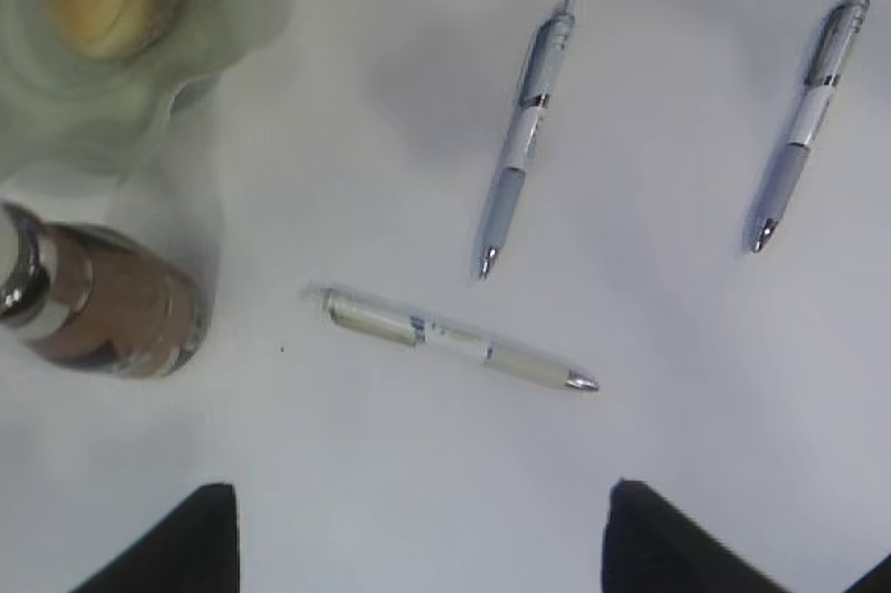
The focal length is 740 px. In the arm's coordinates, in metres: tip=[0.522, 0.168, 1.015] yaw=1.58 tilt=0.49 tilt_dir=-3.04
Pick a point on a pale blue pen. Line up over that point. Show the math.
Pale blue pen: pixel (545, 61)
Where the gripper would land: (437, 464)
Gap right in the image ≈ 0.052 m
Gap up in the image ≈ 0.200 m
Image right, in the arm's axes = (cos(yaw), sin(yaw)) = (cos(1.58), sin(1.58)) = (-0.009, 1.000)
Image up, in the arm's axes = (-sin(yaw), cos(yaw)) = (-1.000, -0.009)
Move = gap right * image right + gap up * image up = 0.052 * (-0.009, 1.000) + 0.200 * (-1.000, -0.009) = (-0.200, 0.050) m
Target = tip + move = (0.522, 0.168) + (-0.200, 0.050) = (0.322, 0.218) m
Distance to move = sqrt((-0.200)^2 + 0.050^2) = 0.206 m
Lined up already (within 0.02 m)? 0.206 >= 0.02, so no
